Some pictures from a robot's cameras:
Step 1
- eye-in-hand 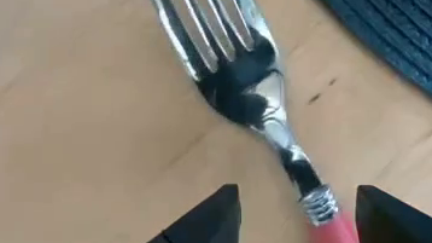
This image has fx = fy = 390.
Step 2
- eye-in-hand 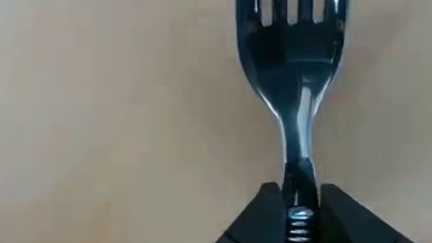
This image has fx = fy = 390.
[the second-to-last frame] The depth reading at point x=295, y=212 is 15.4 centimeters.
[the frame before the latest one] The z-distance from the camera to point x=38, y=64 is 13.7 centimeters.
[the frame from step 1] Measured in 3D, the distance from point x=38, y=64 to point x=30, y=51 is 0.5 centimeters.
